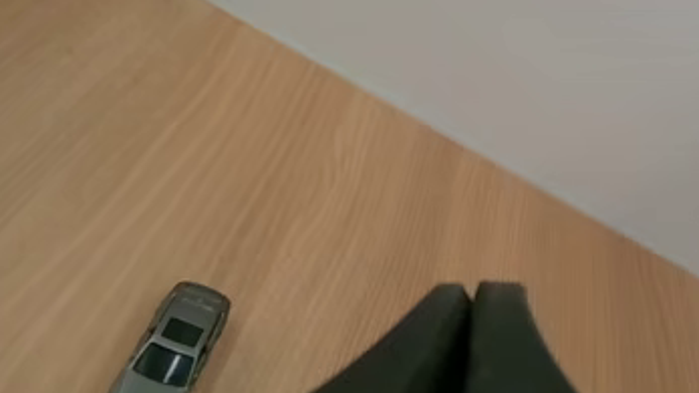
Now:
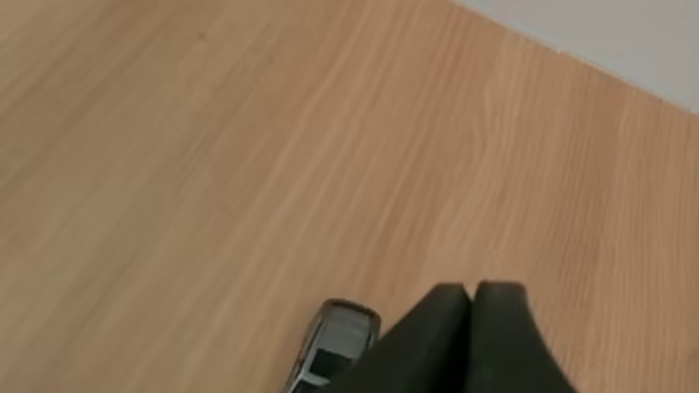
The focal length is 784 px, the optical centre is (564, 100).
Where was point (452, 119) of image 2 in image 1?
[303, 154]
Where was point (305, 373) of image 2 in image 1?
[157, 337]
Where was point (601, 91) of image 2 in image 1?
[439, 149]
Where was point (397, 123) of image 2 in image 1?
[252, 151]
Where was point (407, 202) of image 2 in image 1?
[258, 217]
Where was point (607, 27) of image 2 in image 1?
[448, 91]
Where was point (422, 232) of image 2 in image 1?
[269, 243]
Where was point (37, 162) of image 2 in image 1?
out of view
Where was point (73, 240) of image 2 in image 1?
out of view
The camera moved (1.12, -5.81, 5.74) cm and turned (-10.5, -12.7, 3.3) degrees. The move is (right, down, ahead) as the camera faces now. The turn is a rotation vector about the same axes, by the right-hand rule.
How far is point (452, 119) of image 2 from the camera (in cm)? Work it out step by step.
Match in image 1: (303, 154)
Lens distortion: small
Without the rotation = (303, 154) rotated by (10.5, 12.7, -3.3) degrees = (485, 20)
Parallax in y = 20 - 119 = -99 px
Pixels from centre = 20 - 100 = -80 px
Depth = (focal length * move down - pixels from centre * move ahead) / parallax = (784 * (-5.81) - (-80) * 5.74) / (-99) = (-4555.04 - (-459.2)) / (-99) = -4095.84 / (-99) = 41.4 cm
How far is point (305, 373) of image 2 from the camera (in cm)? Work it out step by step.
Match in image 1: (157, 337)
Lens distortion: small
Without the rotation = (157, 337) rotated by (10.5, 12.7, -3.3) degrees = (377, 190)
Parallax in y = 190 - 373 = -183 px
Pixels from centre = 190 - 100 = 90 px
Depth = (focal length * move down - pixels from centre * move ahead) / parallax = (784 * (-5.81) - 90 * 5.74) / (-183) = (-4555.04 - 516.6) / (-183) = -5071.64 / (-183) = 27.7 cm
